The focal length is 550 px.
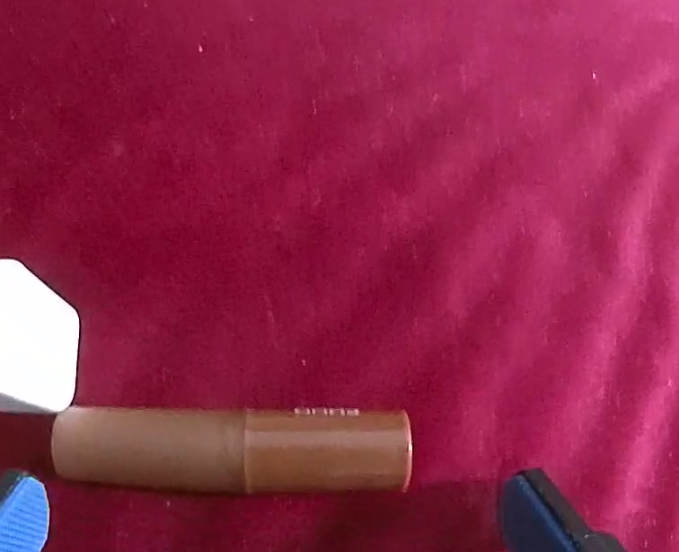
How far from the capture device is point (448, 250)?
13.7 centimetres

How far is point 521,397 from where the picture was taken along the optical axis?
12.3 centimetres

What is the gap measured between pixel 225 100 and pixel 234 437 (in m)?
0.098

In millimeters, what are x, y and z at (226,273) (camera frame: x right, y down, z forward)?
(-27, -1, 129)

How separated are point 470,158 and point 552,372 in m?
0.062

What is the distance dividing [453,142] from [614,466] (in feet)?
0.317

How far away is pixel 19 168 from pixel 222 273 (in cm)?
7.2

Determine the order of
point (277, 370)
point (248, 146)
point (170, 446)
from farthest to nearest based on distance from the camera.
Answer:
point (248, 146)
point (277, 370)
point (170, 446)

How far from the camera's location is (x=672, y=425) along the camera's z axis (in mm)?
124

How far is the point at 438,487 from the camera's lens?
0.113m

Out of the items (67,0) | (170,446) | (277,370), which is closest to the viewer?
(170,446)

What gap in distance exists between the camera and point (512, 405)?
12.2 cm

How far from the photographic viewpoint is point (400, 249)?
5.35 inches

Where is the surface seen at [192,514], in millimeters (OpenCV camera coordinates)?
(-30, 50, 106)

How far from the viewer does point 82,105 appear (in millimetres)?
149

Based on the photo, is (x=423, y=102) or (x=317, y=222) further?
(x=423, y=102)

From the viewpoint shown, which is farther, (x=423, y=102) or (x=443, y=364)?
(x=423, y=102)

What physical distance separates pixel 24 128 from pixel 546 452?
170mm

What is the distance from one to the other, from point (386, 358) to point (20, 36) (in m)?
0.169

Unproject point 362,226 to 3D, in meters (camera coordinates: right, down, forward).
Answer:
(0.006, -0.012, 0.138)

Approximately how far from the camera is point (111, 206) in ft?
0.441

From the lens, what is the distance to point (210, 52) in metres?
0.161
